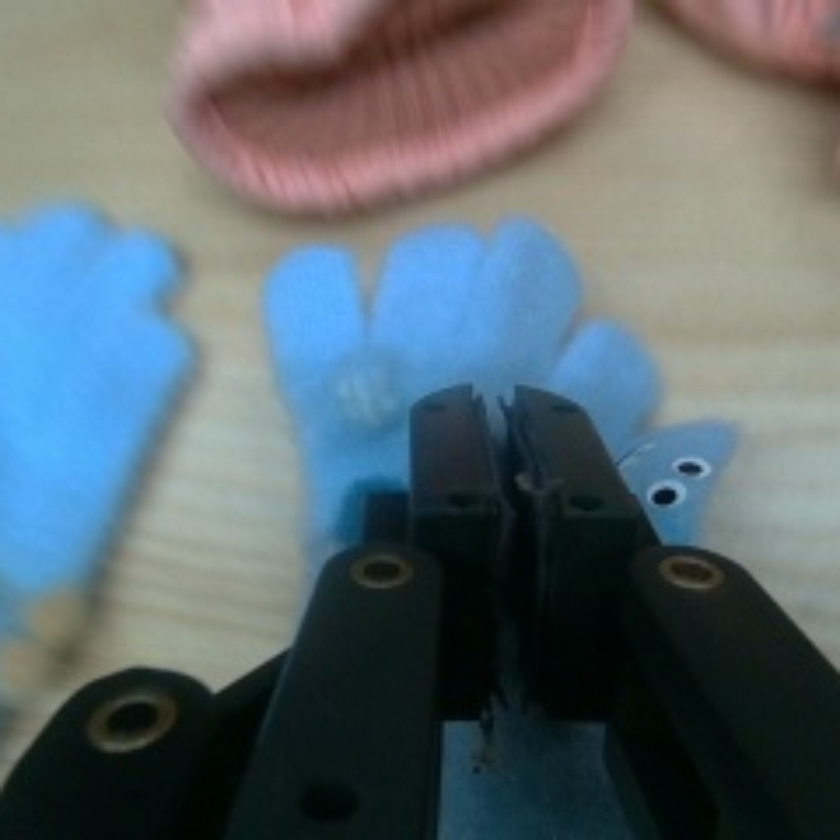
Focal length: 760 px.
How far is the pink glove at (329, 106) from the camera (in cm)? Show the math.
Actual span ~ 8.7 cm
Edge pixels: (169, 106), (579, 106)
Apparent span = 579 - 169 = 410 px
Depth = focal length * actual span / apparent span = 760 * 8.7 / 410 = 16.1 cm
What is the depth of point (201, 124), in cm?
15.4
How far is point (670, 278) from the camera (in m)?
0.16
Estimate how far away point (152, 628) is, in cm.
13.7
